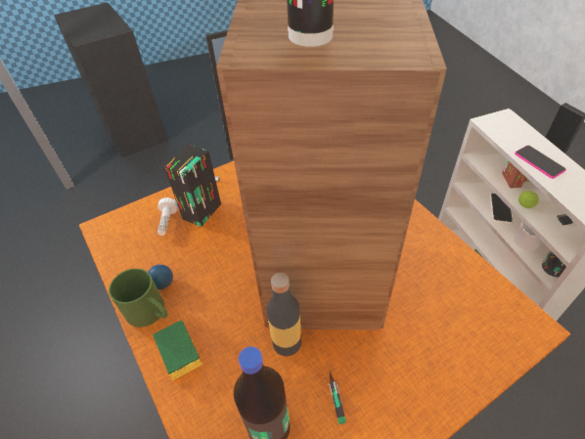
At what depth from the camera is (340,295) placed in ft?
2.657

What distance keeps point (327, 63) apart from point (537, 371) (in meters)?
1.663

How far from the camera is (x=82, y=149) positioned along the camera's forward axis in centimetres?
265.9

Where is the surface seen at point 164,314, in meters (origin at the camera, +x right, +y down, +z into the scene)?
(-0.258, 0.193, 0.896)

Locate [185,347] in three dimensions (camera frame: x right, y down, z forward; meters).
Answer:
(-0.209, 0.252, 0.863)

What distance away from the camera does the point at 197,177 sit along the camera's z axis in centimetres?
102.7

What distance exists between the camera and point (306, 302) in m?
0.833

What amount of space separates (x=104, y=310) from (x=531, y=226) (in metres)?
1.714

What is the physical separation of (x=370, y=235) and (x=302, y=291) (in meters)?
0.200

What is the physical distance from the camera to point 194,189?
1032mm

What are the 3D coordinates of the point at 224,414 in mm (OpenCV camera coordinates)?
(-125, 360, 809)

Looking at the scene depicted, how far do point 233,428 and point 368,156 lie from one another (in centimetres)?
55.6

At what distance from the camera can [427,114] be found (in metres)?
0.504

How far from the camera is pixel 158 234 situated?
1081 mm

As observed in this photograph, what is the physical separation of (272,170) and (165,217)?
0.598 metres

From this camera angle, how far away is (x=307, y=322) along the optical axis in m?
0.891

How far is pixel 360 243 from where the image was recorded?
0.691 metres
